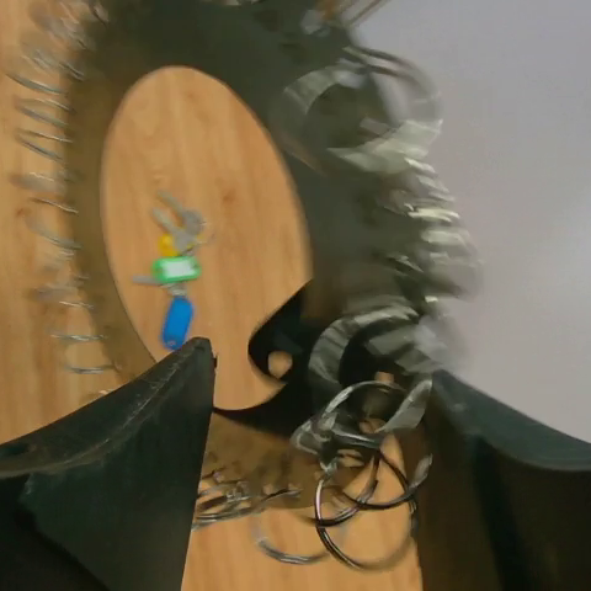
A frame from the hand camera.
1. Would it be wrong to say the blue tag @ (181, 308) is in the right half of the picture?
yes
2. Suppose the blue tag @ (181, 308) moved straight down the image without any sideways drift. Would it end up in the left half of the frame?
yes
